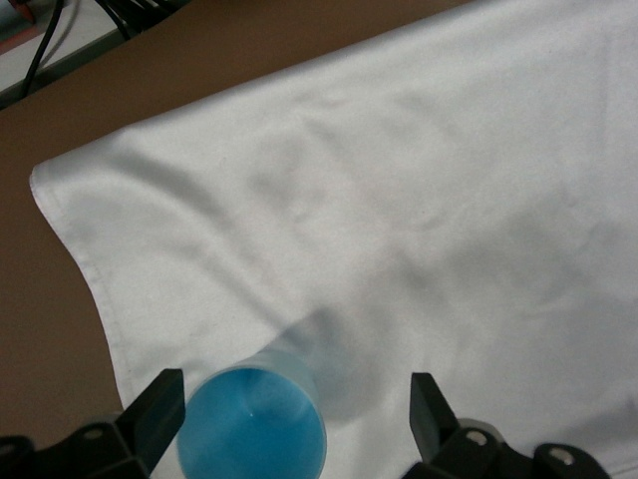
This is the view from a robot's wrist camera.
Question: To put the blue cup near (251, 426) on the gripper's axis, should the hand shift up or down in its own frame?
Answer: To aim directly at the blue cup near (251, 426), the end effector must shift, in its own frame, down.

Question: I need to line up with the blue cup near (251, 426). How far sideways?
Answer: The sideways correction needed to align the end effector with the blue cup near (251, 426) is 0.038 m left.

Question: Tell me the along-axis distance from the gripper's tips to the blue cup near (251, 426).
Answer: Along the gripper's pointing direction, the blue cup near (251, 426) lies ahead of the fingertips by 0.091 m.

